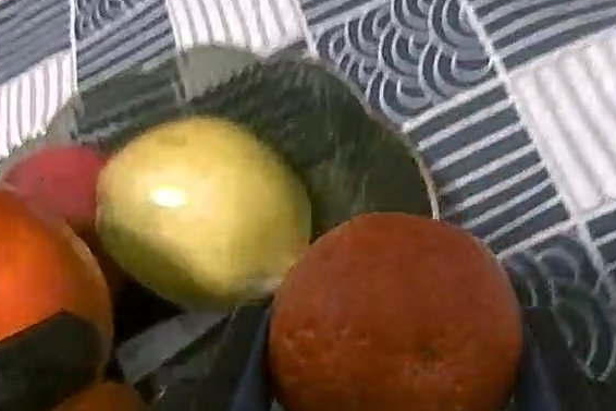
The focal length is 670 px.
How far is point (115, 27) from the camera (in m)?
0.367
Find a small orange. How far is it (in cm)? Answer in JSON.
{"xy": [108, 408], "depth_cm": 19.8}
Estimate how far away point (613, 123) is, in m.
0.243
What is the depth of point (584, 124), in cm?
24.6
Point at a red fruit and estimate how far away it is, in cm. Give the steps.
Position in the image: (393, 319)
Edges: (271, 315), (515, 369)
Size in the image = sqrt((515 - 271)**2 + (369 - 315)**2) = 250 px
Real size ~ 4.0 cm
Depth = focal length * real size / size in the image = 670 * 4.0 / 250 = 10.7 cm
